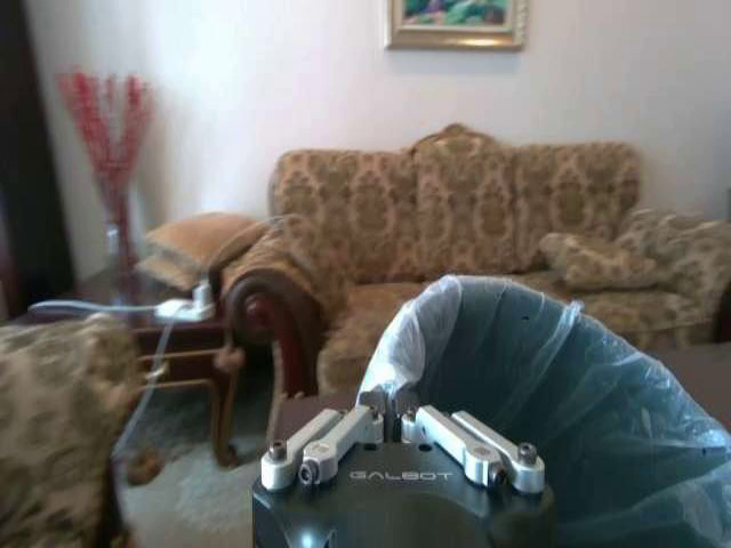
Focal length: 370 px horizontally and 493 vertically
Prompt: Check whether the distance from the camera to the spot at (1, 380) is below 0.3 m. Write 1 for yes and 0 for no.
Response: 0

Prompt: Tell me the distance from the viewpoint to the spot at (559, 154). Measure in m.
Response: around 2.04 m

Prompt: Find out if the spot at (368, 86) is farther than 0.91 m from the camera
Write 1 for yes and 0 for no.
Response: 1

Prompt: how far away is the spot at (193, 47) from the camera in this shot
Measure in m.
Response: around 1.97 m

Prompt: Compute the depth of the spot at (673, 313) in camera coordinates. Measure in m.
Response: around 1.52 m

